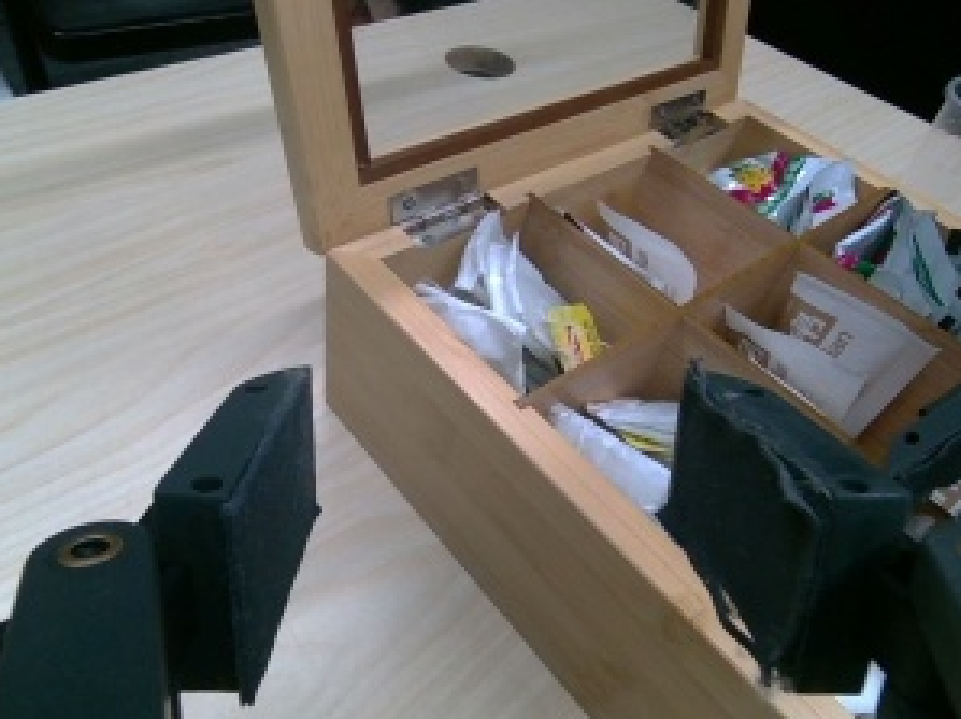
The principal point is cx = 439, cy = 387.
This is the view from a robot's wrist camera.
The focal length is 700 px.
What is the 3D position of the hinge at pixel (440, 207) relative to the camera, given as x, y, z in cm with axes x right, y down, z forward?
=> [0.1, -6.1, 23.9]
